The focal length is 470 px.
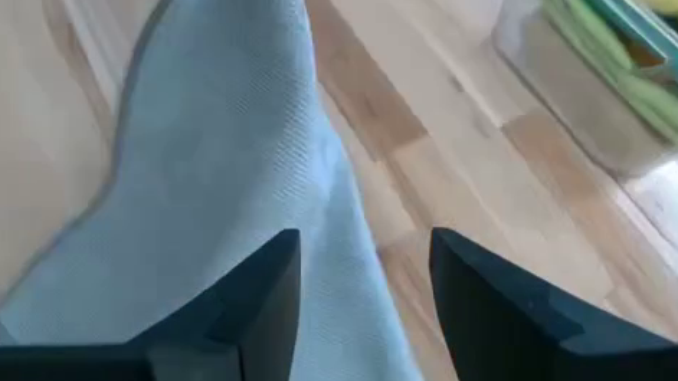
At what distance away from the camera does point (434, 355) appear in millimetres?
255

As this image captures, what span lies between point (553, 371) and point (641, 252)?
27.6cm

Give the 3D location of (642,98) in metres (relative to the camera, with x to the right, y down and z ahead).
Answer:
(0.205, -0.063, 0.320)

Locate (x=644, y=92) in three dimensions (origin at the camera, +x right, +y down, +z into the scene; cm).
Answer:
(20.5, -6.6, 31.7)

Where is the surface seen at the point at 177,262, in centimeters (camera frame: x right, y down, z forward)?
(-8.9, 3.9, 25.5)

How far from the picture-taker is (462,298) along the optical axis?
88mm

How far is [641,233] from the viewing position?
294mm

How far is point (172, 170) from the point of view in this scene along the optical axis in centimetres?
27.4

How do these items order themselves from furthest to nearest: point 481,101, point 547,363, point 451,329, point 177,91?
1. point 481,101
2. point 177,91
3. point 451,329
4. point 547,363

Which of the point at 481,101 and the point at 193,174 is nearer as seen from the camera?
the point at 193,174

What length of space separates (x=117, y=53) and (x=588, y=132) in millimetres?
324

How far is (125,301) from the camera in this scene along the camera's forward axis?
9.73 inches

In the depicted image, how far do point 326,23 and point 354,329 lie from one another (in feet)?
0.70

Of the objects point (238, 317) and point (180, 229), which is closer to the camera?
point (238, 317)

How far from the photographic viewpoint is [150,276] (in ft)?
0.83

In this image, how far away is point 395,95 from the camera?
12.47 inches

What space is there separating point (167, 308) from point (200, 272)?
25 millimetres

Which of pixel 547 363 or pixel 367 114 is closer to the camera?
pixel 547 363

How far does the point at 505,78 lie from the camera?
1.085ft

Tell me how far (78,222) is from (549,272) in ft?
0.90

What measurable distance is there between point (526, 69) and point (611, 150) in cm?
7.9

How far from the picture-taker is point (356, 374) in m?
0.24

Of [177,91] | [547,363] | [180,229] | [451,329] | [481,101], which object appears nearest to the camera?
[547,363]
